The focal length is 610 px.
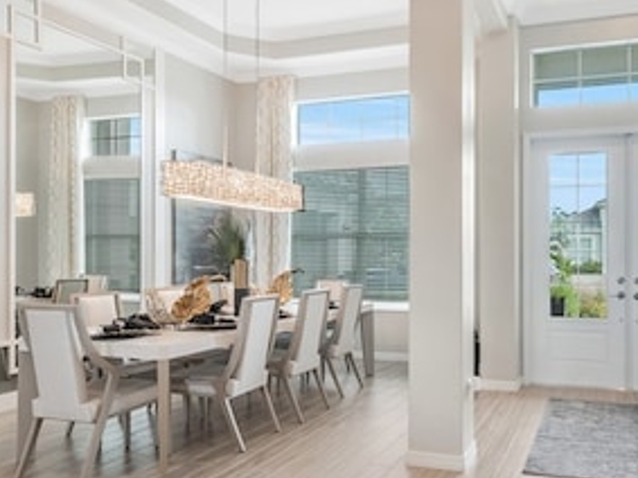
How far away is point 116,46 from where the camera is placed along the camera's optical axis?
6.53m

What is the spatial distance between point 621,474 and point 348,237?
489 cm

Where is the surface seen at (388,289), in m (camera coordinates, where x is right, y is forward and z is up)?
(0.92, 7.45, -0.63)

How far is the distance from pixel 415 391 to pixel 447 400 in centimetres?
20

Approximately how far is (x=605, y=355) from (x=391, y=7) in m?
4.18

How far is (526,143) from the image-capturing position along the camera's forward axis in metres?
5.64

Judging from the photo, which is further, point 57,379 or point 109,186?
point 109,186

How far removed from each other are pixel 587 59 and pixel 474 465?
3.95 m

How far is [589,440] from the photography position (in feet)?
12.4

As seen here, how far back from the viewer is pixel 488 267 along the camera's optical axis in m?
5.51

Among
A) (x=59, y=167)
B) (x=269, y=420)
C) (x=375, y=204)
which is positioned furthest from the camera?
(x=375, y=204)

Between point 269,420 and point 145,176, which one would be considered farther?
point 145,176

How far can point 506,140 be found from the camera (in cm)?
548

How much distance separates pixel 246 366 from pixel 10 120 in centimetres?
305

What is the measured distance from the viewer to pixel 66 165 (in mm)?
6163

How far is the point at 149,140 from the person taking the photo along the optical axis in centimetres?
694

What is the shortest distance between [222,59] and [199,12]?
0.80m

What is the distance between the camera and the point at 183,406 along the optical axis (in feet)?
17.3

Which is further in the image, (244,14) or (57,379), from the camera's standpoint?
(244,14)

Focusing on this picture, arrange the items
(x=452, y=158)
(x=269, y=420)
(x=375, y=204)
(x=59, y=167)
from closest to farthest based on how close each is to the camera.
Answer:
(x=452, y=158) < (x=269, y=420) < (x=59, y=167) < (x=375, y=204)

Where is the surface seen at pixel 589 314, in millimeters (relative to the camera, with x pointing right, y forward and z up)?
(2538, 5330, -706)

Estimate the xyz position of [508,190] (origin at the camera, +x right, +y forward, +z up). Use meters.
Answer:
(1.78, 5.44, 0.44)

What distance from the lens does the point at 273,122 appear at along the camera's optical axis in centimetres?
784
